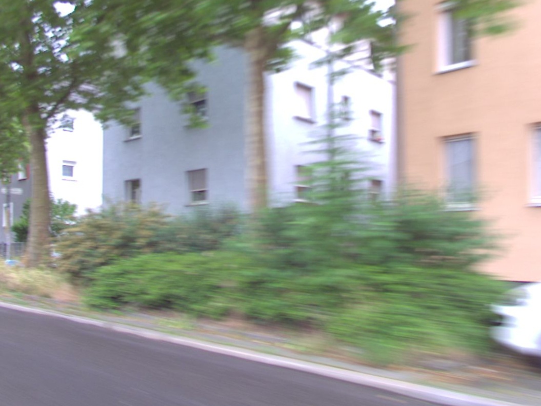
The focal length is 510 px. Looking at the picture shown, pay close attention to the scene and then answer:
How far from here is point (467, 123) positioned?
11.1m

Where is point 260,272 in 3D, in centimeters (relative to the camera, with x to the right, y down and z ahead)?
(-13, 89, 663)

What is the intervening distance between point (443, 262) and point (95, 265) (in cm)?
580

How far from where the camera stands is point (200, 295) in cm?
732

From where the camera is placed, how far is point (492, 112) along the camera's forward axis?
10.7 m

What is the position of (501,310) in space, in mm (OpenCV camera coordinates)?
(2674, 1215, 5930)

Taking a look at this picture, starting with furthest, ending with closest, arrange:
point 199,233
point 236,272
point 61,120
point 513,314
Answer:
point 61,120 > point 199,233 > point 236,272 > point 513,314

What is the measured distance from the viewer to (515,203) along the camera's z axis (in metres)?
10.4

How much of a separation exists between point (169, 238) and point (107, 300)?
148 cm

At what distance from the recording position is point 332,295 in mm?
5957

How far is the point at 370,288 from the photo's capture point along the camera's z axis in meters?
5.78

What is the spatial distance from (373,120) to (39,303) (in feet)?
47.1

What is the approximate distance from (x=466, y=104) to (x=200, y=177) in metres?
8.82

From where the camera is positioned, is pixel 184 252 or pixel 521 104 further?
pixel 521 104

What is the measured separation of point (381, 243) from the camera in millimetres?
6072

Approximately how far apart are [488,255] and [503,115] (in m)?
5.65

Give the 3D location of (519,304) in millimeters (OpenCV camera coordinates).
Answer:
(2899, 1146, 5957)

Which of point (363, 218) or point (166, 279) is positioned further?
point (166, 279)

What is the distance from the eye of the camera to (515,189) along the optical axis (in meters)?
10.3

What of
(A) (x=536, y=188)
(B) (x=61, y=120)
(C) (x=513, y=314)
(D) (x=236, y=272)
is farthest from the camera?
(B) (x=61, y=120)

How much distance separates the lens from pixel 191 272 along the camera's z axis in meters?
7.46

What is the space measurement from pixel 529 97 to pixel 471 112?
3.78 ft

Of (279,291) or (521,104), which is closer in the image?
(279,291)
